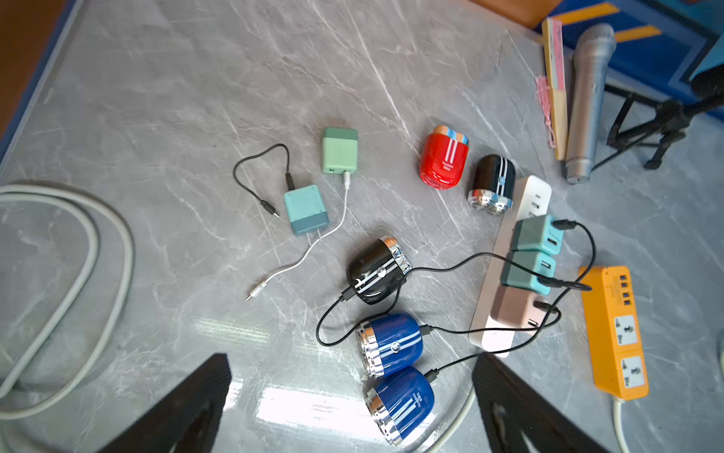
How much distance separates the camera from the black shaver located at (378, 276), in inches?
It's roughly 10.9 inches from the lens.
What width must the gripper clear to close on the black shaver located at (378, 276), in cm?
Something like 6.6 centimeters.
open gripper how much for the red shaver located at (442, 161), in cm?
It measures about 5.6 centimeters.
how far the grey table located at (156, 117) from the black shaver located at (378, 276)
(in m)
Just about 0.295 meters.
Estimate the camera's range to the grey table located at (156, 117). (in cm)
About 28.1 centimeters from the camera.
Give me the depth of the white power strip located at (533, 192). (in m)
Estimated at 0.339 meters.
